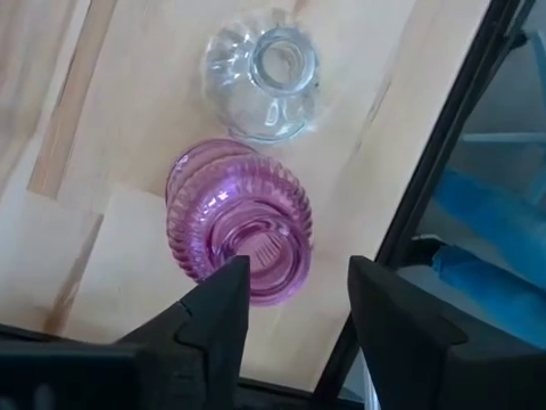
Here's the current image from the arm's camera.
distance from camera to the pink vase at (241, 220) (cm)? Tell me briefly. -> About 13.1 cm from the camera.
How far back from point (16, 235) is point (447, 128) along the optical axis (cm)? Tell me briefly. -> Point (447, 128) is farther by 5.6 cm.
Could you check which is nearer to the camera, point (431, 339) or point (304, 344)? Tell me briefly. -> Point (431, 339) is closer to the camera.
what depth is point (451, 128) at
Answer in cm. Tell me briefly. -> Point (451, 128) sits about 26.7 cm away.
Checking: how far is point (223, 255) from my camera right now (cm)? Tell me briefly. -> Point (223, 255) sits about 13.1 cm away.
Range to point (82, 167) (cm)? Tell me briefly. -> Approximately 21.3 cm.
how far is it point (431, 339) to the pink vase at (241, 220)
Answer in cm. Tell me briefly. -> 8.1 cm or so.
